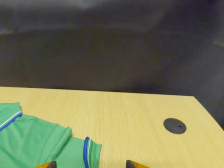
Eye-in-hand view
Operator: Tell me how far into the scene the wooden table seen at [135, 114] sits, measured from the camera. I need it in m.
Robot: 0.320 metres
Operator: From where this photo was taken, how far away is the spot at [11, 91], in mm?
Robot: 353 millimetres
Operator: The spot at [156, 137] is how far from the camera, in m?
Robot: 0.254 metres
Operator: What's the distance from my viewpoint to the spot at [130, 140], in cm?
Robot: 24.4 centimetres
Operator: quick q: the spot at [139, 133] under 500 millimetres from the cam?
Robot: Yep
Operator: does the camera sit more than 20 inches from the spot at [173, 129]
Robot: Nope
